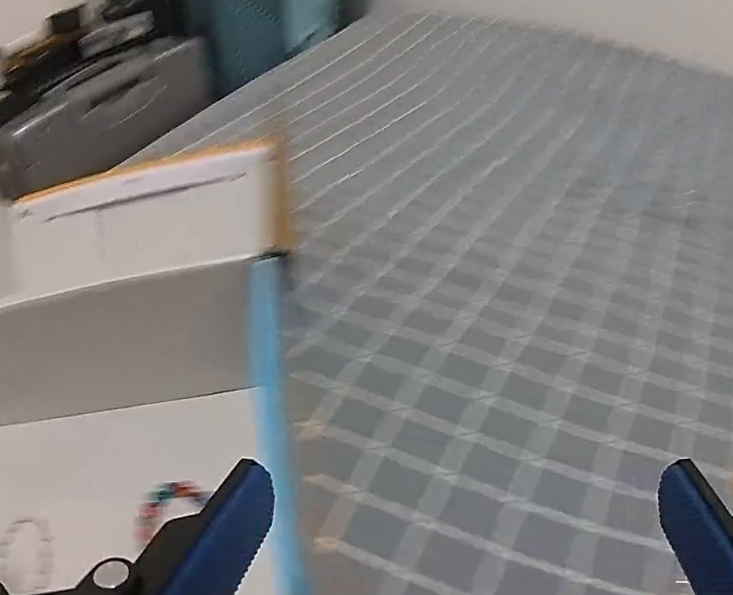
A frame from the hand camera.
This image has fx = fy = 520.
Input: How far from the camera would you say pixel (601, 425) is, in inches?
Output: I'd estimate 13.5 inches.
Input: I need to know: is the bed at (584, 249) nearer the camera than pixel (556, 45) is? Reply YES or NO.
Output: YES
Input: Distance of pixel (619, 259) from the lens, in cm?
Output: 49.9 centimetres, roughly.
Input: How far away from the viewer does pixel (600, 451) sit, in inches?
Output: 12.8 inches or so.
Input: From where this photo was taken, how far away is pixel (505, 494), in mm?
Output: About 308 millimetres.
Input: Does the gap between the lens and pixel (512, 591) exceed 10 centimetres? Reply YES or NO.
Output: YES
